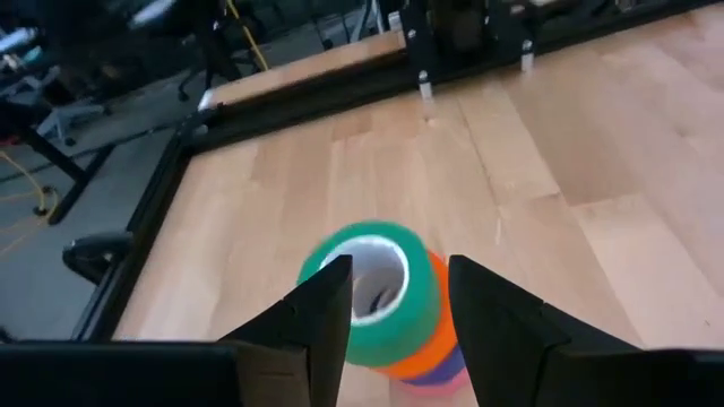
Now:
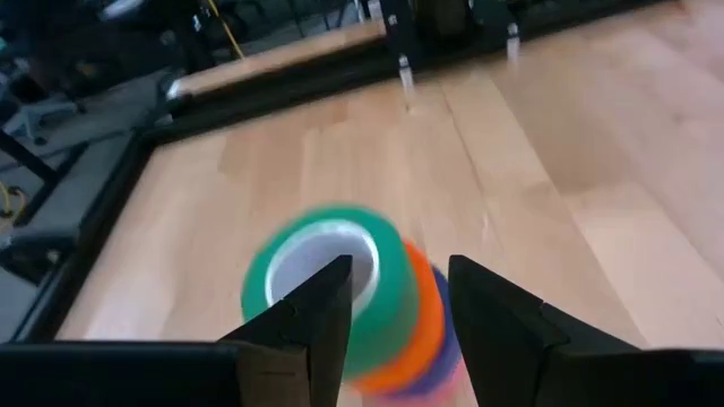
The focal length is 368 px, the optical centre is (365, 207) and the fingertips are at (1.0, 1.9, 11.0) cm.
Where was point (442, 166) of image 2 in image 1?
[459, 176]
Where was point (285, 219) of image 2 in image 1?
[316, 226]
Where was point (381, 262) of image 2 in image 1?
[411, 272]
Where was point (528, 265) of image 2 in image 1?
[537, 269]
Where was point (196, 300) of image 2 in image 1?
[237, 299]
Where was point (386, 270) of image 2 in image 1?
[415, 278]
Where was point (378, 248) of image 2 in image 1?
[408, 259]
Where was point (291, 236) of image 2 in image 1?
[336, 249]
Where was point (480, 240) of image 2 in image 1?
[493, 245]
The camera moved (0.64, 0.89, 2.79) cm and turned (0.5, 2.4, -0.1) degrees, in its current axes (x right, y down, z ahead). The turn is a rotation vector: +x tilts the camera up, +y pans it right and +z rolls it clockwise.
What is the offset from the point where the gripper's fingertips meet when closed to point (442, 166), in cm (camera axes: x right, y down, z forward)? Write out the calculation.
Same point in image 1: (459, 176)
Lens distortion: small
With the camera's turn undone = (459, 176) rotated by (-0.5, -2.4, 0.1) degrees = (443, 180)
Shift in y = 180 - 166 = 14 px
Pixels from centre = 180 - 207 = -27 px
Depth = (focal length × move down - pixels from centre × move ahead) / shift = (368 × 0.89 - (-27) × 2.79) / 14 = (327.52 - (-75.33)) / 14 = 402.85 / 14 = 28.8 cm
Right of the camera = (x - centre x) × depth / focal length = (442 - 365) × 28.8 / 368 = 6.0 cm
Down from the camera = (y - centre y) × depth / focal length = (166 - 207) × 28.8 / 368 = -3.2 cm
Offset = (right, down, depth) - fingertips = (6.0, -3.2, 28.8) - (1.0, 1.9, 11.0) = (5.0, -5.1, 17.8) cm
Would the fingertips close on that exact spot? no
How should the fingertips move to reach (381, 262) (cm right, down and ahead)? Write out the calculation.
Same point in image 1: (411, 272)
Lens distortion: small
With the camera's turn undone = (411, 272) rotated by (-0.5, -2.4, 0.1) degrees = (395, 275)
Shift in x = 395 - 381 = 14 px
Pixels from centre = 395 - 365 = 30 px
Depth = (focal length × move right - pixels from centre × move ahead) / shift = (368 × 0.64 - 30 × 2.79) / 14 = (235.52 - 83.7) / 14 = 151.82 / 14 = 10.8 cm
Right of the camera = (x - centre x) × depth / focal length = (381 - 365) × 10.8 / 368 = 0.5 cm
Down from the camera = (y - centre y) × depth / focal length = (262 - 207) × 10.8 / 368 = 1.6 cm
Offset = (right, down, depth) - fingertips = (0.5, 1.6, 10.8) - (1.0, 1.9, 11.0) = (-0.5, -0.3, -0.2) cm
Would the fingertips close on that exact spot? yes
